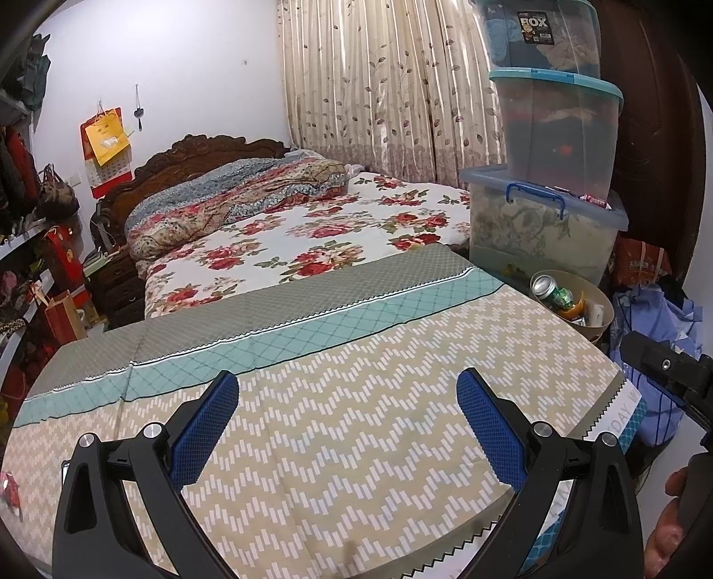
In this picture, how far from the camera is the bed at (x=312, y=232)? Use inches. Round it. 40 in
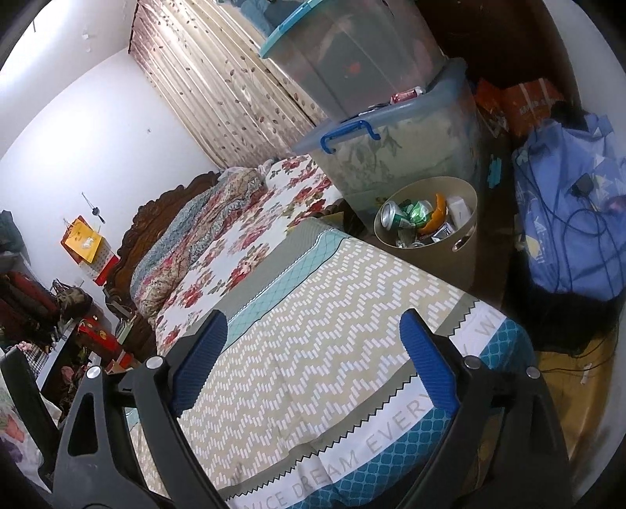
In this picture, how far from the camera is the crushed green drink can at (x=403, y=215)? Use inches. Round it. 17 in
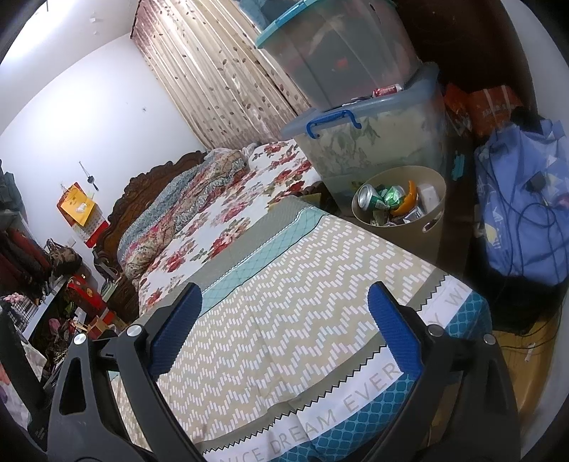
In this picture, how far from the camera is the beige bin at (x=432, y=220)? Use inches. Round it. 13 in
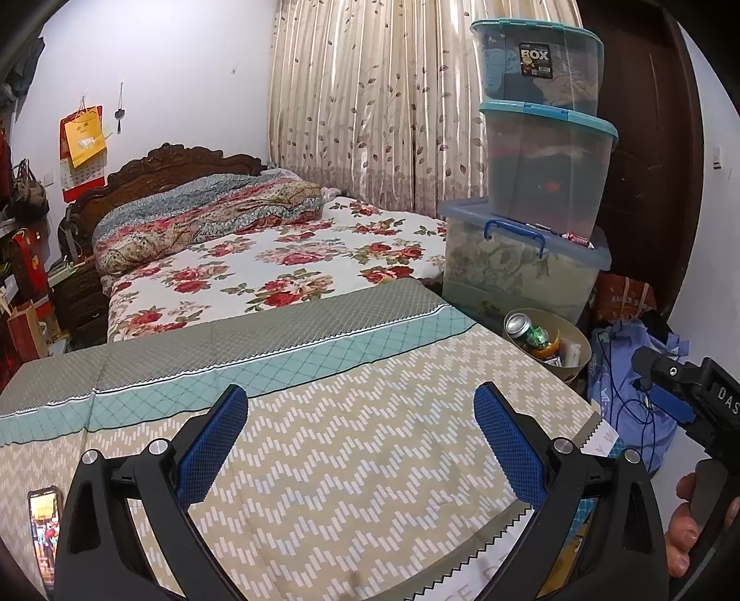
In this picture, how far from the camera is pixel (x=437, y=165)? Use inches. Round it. 50 in
